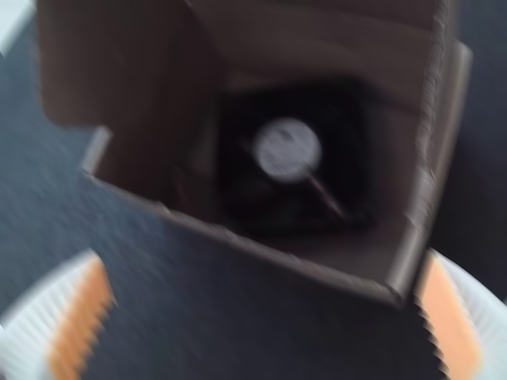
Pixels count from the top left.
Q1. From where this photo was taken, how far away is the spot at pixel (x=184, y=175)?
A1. 31.1 cm

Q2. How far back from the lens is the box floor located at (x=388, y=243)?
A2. 25.6 cm

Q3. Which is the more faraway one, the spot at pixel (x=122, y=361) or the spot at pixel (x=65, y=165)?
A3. The spot at pixel (x=65, y=165)

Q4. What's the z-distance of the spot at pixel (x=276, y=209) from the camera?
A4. 26.1 cm

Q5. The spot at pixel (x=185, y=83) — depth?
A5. 28.3 cm

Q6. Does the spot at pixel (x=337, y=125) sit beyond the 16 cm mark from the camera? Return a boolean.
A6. True

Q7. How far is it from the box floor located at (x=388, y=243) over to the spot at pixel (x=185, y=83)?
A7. 16.9 cm

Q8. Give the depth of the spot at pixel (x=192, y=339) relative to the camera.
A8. 27.3 cm

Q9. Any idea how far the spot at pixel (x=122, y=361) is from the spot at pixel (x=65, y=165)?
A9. 18.1 cm

